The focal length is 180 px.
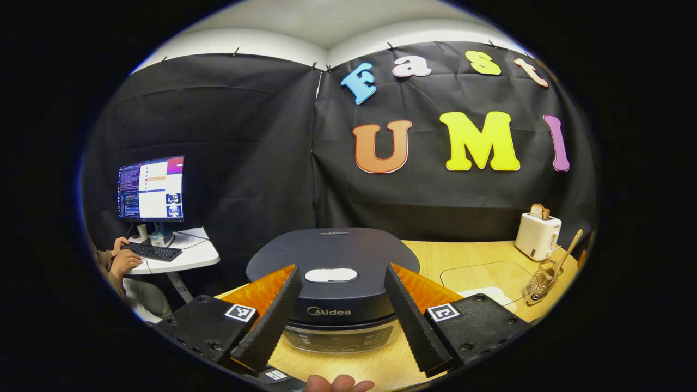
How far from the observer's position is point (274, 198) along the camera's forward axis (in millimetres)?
888

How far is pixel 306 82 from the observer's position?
2.983 feet

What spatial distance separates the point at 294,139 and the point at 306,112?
23.8 centimetres

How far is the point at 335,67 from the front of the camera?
0.902m

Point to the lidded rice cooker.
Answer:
[334,261]

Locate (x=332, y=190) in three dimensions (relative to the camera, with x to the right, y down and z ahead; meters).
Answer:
(-0.077, -0.044, 0.933)

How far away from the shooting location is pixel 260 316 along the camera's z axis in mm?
64

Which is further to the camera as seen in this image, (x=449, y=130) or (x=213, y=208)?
(x=213, y=208)

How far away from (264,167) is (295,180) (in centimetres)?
20.1

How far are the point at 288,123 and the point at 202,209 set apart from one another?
73.8 centimetres

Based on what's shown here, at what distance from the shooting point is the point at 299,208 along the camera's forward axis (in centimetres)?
96.2

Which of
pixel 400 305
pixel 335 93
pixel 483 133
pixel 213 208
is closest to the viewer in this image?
pixel 400 305

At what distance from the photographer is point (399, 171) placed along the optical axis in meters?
0.730

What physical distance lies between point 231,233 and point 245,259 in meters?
0.197

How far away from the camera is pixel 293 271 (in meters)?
0.135

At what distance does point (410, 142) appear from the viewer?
0.696 meters

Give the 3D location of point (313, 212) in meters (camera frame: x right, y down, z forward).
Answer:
(-0.200, 0.099, 1.005)

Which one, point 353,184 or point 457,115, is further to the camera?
point 353,184
